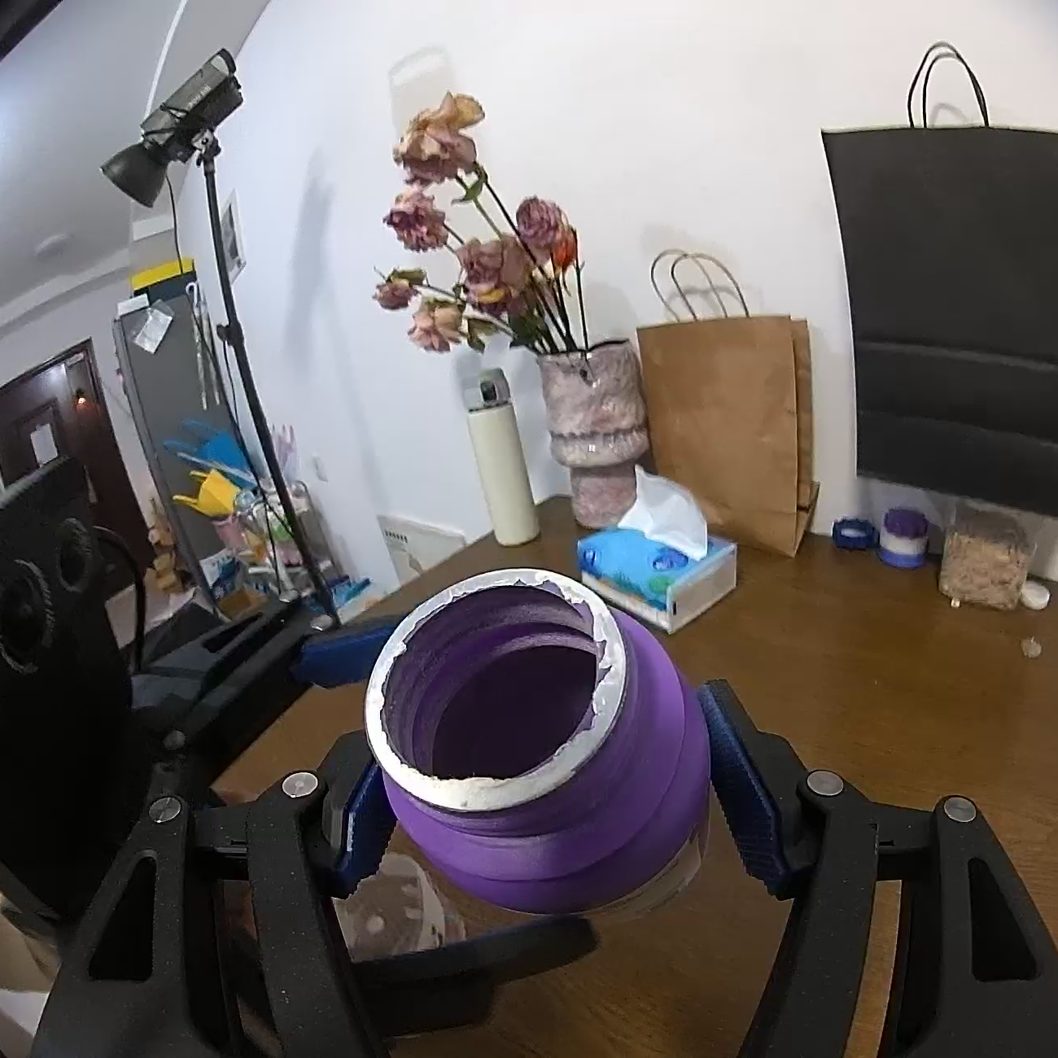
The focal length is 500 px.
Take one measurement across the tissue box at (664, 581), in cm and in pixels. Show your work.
Physical size ≈ 15.9 cm
Edges: (580, 574), (733, 588)
Apparent size = √((733 - 580)² + (588 - 574)²) = 154 px
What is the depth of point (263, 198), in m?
1.075
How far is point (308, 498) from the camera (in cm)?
174.6
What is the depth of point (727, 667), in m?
0.397
